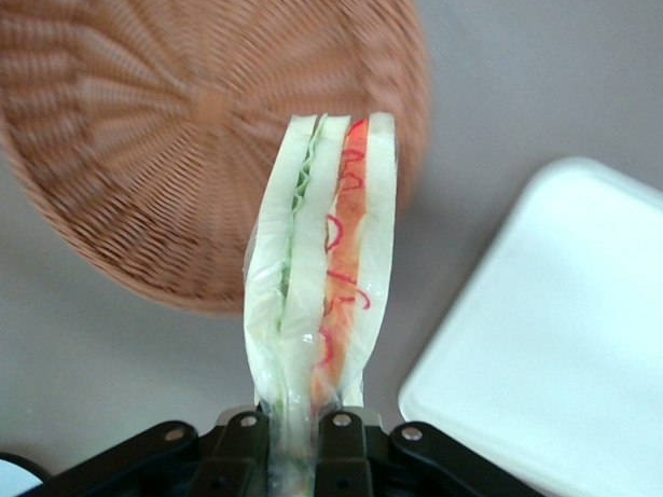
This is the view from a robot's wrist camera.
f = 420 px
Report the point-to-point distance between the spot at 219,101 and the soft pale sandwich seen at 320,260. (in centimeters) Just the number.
20.8
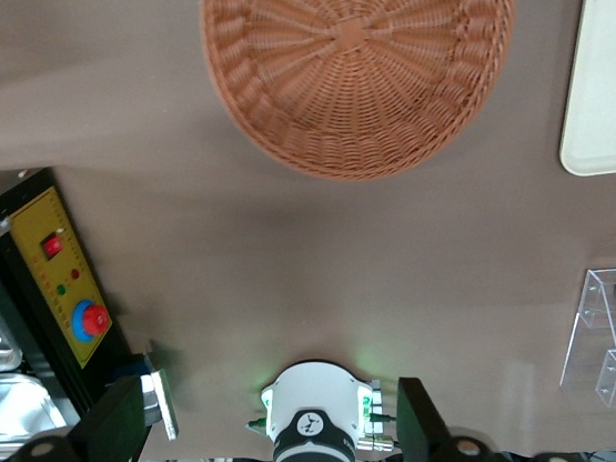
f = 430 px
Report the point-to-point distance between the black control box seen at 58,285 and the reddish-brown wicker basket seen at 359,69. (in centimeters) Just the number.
44.9
